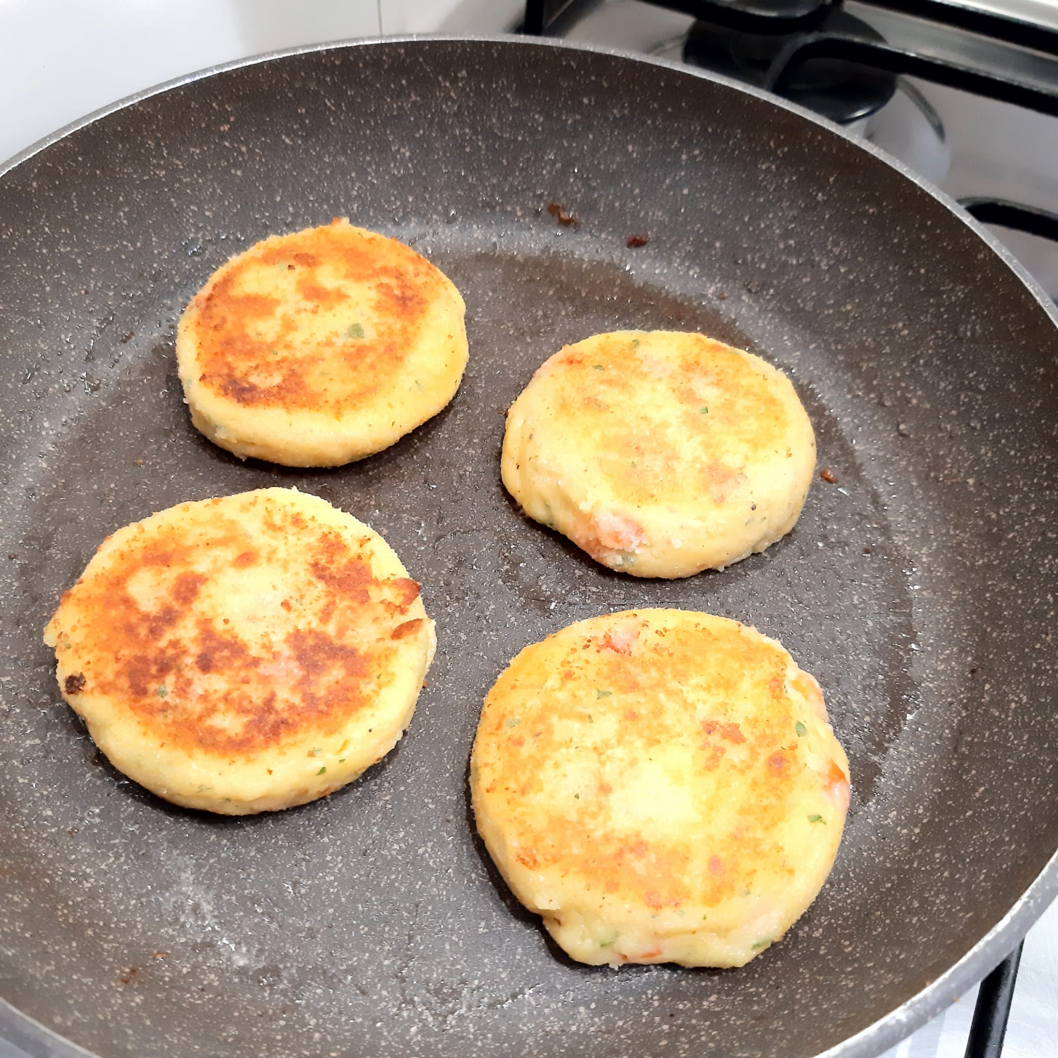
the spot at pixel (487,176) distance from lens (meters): 0.425
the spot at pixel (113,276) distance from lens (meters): 0.397
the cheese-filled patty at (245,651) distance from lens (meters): 0.330
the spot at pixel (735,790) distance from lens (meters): 0.318
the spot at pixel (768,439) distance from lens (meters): 0.364
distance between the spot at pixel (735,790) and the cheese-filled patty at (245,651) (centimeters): 11.4
